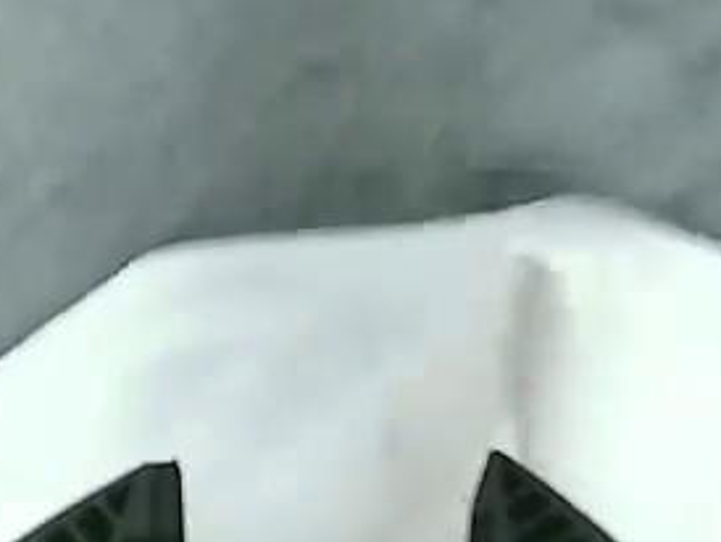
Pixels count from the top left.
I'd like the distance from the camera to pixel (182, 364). roughly 11.4 in
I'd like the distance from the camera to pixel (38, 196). roughly 12.2 in
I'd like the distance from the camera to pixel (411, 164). roughly 12.2 in
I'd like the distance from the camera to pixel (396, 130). roughly 12.3 in
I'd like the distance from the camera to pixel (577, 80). roughly 12.4 in
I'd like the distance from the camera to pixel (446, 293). roughly 11.5 in
